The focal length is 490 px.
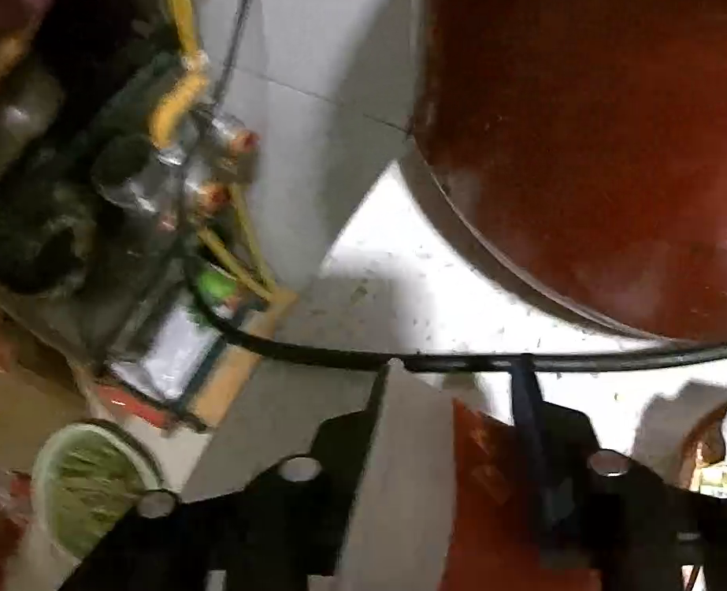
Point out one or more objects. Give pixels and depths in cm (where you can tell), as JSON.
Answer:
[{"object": "black cable", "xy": [609, 362]}, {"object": "red paper cup", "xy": [498, 548], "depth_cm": 8.2}]

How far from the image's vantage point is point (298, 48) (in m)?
0.394

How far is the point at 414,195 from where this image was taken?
0.179 m

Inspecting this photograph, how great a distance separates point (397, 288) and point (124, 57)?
433 mm

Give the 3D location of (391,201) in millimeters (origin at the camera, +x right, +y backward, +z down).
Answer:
(10, -178, -35)

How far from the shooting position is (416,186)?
0.591 feet

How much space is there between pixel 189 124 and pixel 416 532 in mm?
505

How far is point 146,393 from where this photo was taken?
29.45 inches

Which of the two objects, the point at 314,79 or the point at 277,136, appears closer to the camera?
the point at 314,79

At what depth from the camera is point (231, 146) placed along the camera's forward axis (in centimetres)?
52.6

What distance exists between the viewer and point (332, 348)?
15.5 cm

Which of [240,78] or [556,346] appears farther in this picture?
[240,78]

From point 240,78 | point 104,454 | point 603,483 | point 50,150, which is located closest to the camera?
point 603,483

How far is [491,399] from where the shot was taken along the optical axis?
145 mm

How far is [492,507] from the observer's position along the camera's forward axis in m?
0.090

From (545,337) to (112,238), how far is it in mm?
690

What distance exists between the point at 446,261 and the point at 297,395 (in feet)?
0.223

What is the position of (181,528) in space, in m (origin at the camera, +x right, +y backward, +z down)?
(-0.036, -0.079, 0.043)
